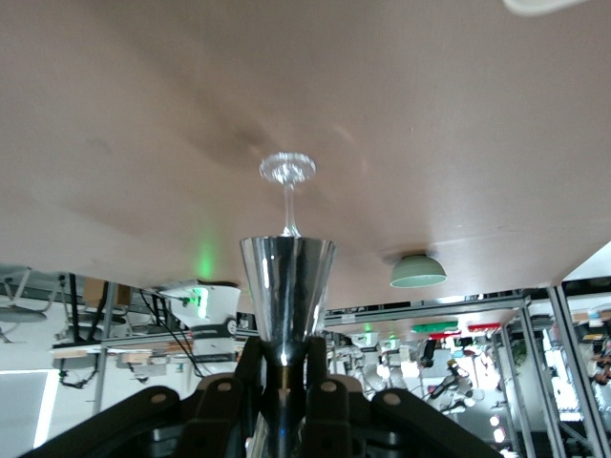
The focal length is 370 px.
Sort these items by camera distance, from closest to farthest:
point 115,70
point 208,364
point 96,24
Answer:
point 96,24
point 115,70
point 208,364

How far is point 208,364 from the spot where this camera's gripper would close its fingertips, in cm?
88.4

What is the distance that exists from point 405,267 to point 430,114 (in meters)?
0.535

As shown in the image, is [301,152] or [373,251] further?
[373,251]

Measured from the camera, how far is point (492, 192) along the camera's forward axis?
1.854 ft

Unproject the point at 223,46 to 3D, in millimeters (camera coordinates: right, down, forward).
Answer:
(-65, -143, 282)

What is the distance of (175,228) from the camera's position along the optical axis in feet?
2.054

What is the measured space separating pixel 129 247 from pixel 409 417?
711mm

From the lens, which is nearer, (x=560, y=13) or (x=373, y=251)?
(x=560, y=13)

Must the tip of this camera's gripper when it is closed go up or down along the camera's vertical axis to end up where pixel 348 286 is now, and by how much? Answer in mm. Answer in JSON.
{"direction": "down", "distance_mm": 110}

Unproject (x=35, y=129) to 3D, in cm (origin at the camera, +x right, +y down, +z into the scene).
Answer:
(-26.8, -10.2, 36.0)

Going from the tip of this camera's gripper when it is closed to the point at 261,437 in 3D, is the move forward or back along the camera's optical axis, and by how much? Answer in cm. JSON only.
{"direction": "back", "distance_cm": 2.8}

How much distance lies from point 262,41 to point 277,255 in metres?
0.211

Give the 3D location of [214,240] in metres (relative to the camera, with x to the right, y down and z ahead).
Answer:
(-0.178, 0.015, 0.701)

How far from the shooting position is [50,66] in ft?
0.951

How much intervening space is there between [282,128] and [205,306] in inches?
28.43

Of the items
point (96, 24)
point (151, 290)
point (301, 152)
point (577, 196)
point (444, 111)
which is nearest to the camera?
point (96, 24)

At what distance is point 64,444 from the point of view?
91 millimetres

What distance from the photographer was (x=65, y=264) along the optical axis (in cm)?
78.1

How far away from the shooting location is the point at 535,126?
40.6 centimetres

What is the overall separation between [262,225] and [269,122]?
0.944ft

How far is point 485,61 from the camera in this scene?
0.311 meters

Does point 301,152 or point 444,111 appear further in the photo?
point 301,152

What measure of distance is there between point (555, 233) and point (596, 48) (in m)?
0.575

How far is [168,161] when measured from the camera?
1.413ft

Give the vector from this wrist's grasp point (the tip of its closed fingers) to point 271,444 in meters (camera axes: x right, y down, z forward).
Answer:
(-0.003, 0.014, -0.031)

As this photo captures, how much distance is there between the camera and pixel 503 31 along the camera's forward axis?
28.3cm
